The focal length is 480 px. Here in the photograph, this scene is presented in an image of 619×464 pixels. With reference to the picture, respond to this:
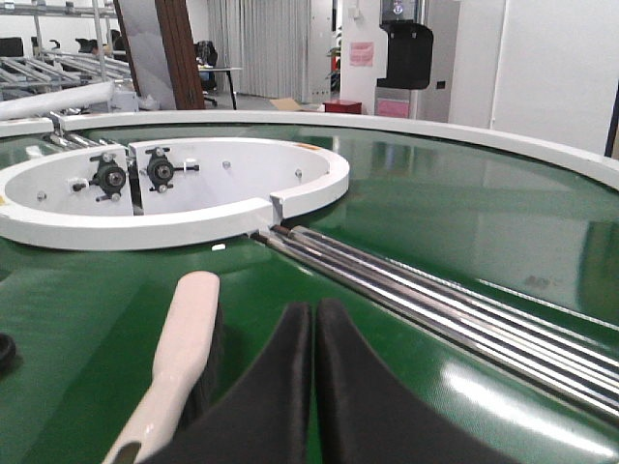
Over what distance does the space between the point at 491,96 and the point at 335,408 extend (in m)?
3.78

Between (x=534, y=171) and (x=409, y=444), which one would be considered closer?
(x=409, y=444)

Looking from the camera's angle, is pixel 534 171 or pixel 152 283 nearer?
pixel 152 283

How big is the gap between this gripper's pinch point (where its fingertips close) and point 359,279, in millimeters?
438

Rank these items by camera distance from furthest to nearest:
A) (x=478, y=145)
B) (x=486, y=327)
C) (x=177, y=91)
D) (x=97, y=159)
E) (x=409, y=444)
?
(x=177, y=91), (x=478, y=145), (x=97, y=159), (x=486, y=327), (x=409, y=444)

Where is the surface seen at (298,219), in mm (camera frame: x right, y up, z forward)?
(-18, -6, 753)

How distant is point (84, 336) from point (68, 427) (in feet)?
0.38

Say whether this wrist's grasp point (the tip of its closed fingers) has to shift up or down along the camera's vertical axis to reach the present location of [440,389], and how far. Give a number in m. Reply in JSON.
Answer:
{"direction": "down", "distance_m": 0.105}

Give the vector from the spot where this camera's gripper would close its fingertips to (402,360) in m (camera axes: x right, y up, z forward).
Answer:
(0.079, -0.093, 0.290)

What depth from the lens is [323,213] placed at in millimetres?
790

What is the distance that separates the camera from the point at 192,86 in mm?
2053

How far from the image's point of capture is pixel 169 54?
1967 millimetres

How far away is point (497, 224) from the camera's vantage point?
0.73 metres

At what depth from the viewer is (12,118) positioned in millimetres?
1712

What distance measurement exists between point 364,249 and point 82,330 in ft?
1.15

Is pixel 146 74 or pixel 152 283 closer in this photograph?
pixel 152 283

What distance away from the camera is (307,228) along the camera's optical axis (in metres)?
0.71

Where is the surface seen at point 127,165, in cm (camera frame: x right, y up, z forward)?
(-40.4, 11.2, 106.2)

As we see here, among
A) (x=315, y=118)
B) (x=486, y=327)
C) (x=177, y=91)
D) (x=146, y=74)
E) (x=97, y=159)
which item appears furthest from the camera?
(x=146, y=74)

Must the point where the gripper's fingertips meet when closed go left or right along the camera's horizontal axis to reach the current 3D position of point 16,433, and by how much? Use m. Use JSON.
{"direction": "left", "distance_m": 0.204}

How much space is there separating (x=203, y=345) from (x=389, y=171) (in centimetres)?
77.1

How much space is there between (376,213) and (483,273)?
240 mm

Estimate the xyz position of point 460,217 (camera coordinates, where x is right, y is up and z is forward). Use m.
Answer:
(0.239, -0.003, 0.761)

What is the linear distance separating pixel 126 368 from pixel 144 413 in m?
0.17

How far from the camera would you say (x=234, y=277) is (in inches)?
21.90

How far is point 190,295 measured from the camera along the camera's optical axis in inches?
15.92

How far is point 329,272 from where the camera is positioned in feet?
1.88
